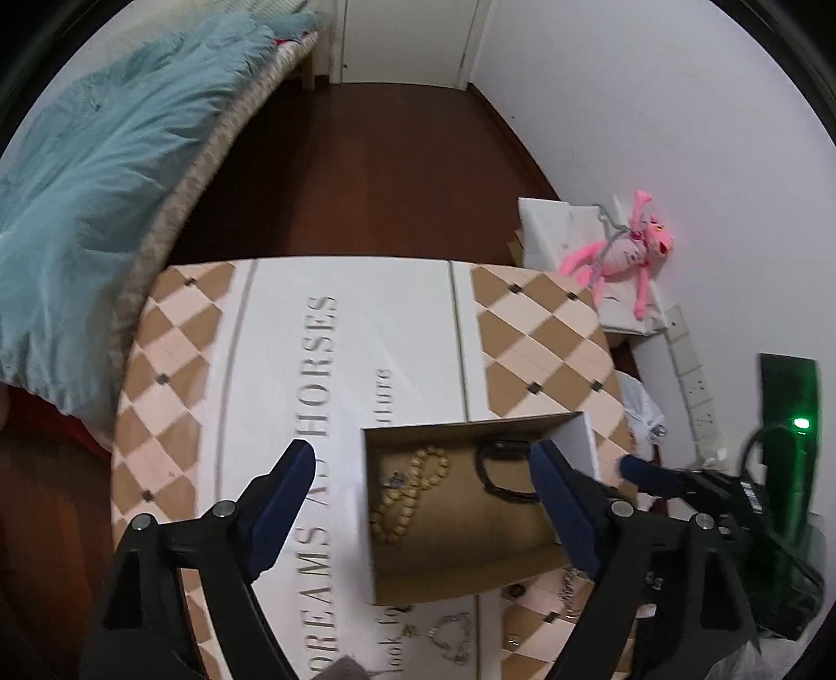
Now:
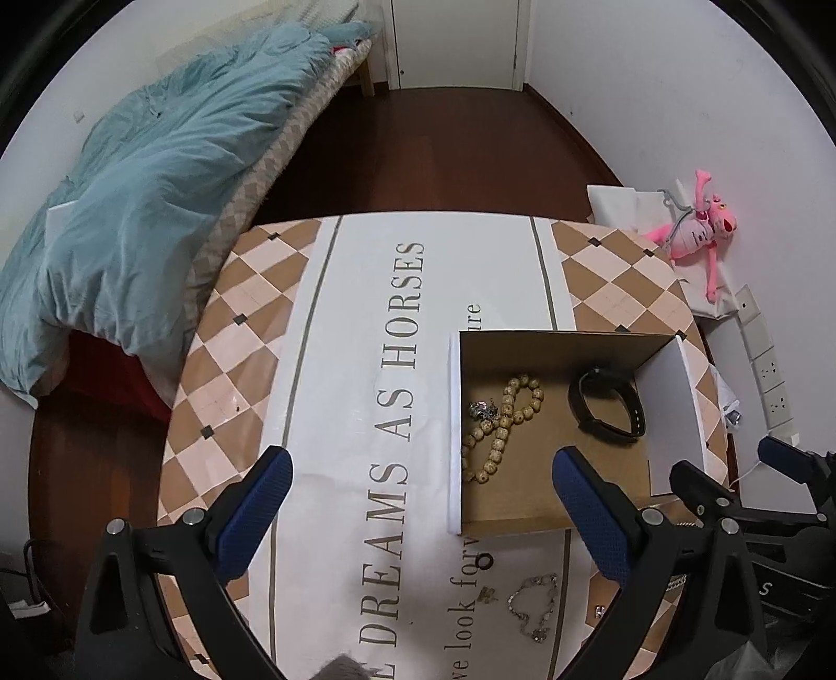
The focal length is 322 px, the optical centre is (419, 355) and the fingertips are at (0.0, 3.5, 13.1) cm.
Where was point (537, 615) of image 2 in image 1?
[456, 644]
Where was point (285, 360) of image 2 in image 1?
[208, 426]
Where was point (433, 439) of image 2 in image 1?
[349, 504]
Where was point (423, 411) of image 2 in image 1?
[338, 480]
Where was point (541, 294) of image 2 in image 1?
[452, 354]
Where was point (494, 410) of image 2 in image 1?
[403, 479]
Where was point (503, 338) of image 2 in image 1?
[407, 430]
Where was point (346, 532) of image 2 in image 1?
[282, 587]
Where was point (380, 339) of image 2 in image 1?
[294, 408]
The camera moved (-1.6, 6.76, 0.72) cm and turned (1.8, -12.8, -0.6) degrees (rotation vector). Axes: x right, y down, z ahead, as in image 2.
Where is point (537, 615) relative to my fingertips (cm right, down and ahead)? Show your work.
Match in image 1: (456, 644)
Lens distortion: too large to triangulate
Depth by eye ≈ 16.8 cm
Right of the camera ≈ 8.8 cm
Down from the camera ≈ 19.3 cm
Offset = (right, down, depth) - fingertips = (8.8, 19.3, 16.8) - (0.0, 3.5, 13.1) = (8.8, 15.8, 3.7) cm
Would the fingertips close on that exact spot? no
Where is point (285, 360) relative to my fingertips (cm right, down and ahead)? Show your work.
Match in image 1: (208, 426)
Lens distortion: too large to triangulate
Depth by eye ≈ 26.9 cm
Right of the camera ≈ -11.9 cm
Down from the camera ≈ 0.5 cm
Offset = (right, down, depth) - fingertips = (-11.9, 0.5, 26.9) - (0.0, 3.5, 13.1) = (-11.9, -3.0, 13.8) cm
Would the fingertips close on that exact spot? no
